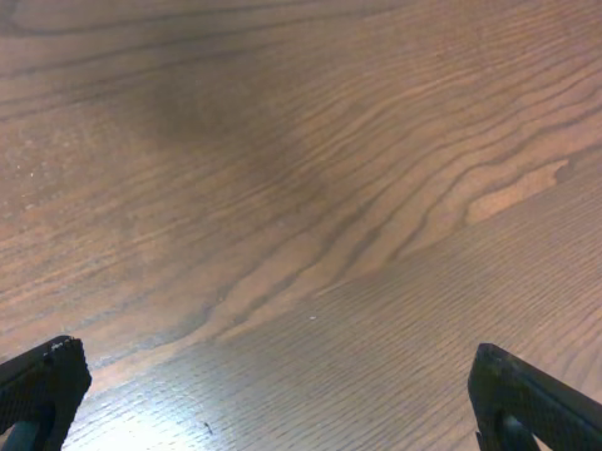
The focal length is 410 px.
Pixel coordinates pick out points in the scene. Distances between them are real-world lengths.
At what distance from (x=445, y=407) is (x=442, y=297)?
88 mm

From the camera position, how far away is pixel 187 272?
28.1cm

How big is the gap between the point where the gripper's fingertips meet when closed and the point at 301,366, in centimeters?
21.8

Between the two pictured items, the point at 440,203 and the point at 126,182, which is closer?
the point at 126,182

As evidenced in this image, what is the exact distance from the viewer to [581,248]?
38.7 cm

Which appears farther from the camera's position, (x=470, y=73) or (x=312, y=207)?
(x=470, y=73)

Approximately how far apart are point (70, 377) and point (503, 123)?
1.266ft

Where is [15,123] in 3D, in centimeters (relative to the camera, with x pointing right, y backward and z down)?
(-19.0, -25.5, -6.8)

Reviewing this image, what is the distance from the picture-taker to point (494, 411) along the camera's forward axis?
0.09m

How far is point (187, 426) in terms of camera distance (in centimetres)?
27.4

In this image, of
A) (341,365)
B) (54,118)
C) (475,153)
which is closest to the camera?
(54,118)

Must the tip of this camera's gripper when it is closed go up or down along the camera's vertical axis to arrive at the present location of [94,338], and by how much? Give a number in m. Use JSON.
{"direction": "down", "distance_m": 0.041}

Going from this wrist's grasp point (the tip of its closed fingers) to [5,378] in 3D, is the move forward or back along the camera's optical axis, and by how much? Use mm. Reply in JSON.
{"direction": "back", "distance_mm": 27}

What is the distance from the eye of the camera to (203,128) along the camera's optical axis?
293 millimetres

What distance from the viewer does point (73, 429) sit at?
25.3 centimetres

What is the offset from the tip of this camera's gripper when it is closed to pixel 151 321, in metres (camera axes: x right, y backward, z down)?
(-0.096, -0.177, 0.031)

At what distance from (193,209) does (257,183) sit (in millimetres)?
51

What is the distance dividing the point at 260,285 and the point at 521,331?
232 mm

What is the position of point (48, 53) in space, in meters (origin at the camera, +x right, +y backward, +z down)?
(-0.173, -0.264, -0.118)

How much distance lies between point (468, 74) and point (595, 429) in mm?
355

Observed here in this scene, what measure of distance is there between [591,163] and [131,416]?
0.45 metres

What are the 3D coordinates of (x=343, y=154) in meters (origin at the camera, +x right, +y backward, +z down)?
(0.032, -0.323, -0.056)

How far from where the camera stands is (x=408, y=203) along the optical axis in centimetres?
33.7

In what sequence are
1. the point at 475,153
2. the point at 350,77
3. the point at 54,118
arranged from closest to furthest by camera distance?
the point at 54,118 < the point at 350,77 < the point at 475,153

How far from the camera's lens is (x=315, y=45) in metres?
0.32

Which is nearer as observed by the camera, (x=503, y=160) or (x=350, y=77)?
(x=350, y=77)

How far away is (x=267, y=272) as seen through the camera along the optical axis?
298 mm
